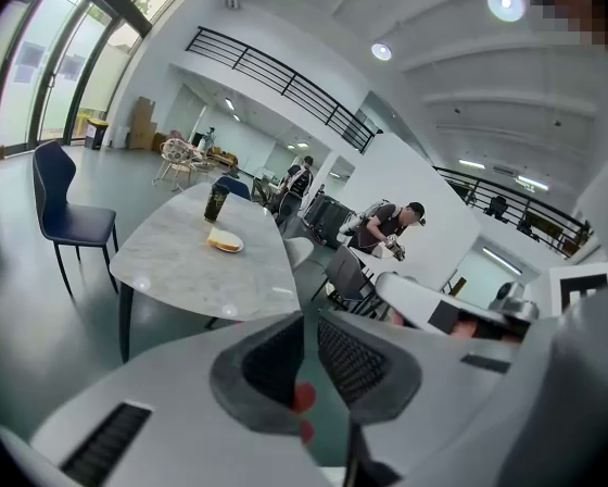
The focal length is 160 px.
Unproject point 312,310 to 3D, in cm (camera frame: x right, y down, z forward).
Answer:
(8.9, 75.2, 178.4)

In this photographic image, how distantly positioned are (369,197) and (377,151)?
1.460 meters

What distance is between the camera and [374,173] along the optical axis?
3.776 metres

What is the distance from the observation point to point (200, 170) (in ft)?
7.776

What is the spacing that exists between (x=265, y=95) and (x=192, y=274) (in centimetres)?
467.1

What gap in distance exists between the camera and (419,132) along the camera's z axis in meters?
4.318

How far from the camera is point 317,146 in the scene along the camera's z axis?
4.803 m

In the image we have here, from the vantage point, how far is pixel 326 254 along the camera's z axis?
3486mm

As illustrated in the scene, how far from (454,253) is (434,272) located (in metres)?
0.421

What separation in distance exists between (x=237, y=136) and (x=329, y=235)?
18.245 feet

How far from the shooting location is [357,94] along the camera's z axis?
3.571 m

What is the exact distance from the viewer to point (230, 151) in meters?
5.831

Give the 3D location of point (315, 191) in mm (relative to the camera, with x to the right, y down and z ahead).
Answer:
(342, -1558, 4777)

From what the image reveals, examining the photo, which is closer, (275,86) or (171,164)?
(171,164)

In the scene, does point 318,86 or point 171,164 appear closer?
point 171,164

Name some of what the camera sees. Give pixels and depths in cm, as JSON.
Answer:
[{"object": "cup", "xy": [216, 204], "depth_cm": 71.3}, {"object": "bread", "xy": [220, 238], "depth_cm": 67.6}]

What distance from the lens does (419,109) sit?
3802mm
